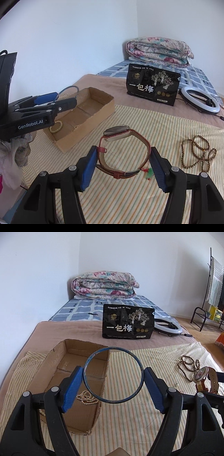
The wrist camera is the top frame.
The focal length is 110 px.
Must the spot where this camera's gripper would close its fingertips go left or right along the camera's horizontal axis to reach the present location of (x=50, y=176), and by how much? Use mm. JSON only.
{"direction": "left", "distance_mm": 67}

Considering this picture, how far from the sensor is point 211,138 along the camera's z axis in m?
0.243

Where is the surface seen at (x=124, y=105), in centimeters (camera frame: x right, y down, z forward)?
(5.4, -2.9, 44.3)

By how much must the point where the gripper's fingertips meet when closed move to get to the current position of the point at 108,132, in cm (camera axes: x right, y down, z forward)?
(-1.8, -2.3, -0.9)

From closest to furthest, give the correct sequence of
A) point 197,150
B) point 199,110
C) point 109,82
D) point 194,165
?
point 194,165
point 197,150
point 199,110
point 109,82

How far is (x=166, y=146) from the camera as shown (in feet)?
0.873

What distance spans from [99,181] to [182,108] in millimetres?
430

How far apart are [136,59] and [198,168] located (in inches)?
46.31

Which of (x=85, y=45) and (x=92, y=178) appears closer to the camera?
(x=92, y=178)

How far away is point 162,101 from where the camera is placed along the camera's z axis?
1.388 ft

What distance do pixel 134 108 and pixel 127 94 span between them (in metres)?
0.127

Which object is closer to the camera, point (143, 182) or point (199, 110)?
point (143, 182)

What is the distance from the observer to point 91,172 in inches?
3.36

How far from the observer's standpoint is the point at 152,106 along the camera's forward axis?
41.9cm

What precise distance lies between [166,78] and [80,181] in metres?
0.446

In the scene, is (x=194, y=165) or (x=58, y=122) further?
(x=58, y=122)

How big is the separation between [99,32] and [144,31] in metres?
0.925

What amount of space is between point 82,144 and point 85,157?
237 millimetres

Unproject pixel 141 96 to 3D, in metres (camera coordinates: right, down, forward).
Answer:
(0.133, -0.073, 0.474)

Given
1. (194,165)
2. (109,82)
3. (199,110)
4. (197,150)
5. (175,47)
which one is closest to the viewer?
(194,165)

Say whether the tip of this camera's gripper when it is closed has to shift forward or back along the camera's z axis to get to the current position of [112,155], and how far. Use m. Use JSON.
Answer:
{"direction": "forward", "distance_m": 0.146}

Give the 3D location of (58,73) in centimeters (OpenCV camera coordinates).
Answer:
(-32.7, -23.4, 55.2)

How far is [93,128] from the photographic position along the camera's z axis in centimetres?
34.9

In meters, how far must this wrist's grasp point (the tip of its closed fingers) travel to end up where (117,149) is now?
0.171

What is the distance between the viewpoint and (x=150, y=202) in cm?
15.9

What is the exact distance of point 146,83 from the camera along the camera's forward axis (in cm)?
43.5

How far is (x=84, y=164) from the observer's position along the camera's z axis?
8.1cm
